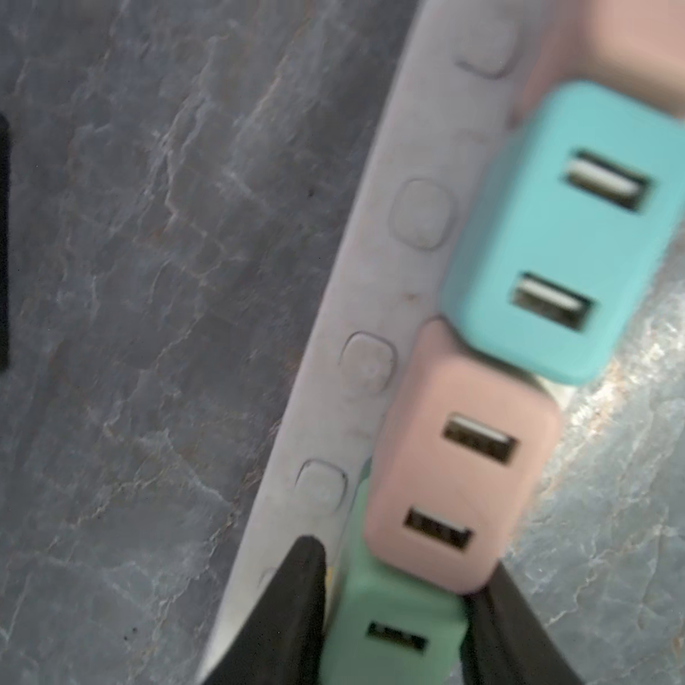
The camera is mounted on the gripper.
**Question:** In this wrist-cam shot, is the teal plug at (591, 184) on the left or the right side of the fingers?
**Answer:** Right

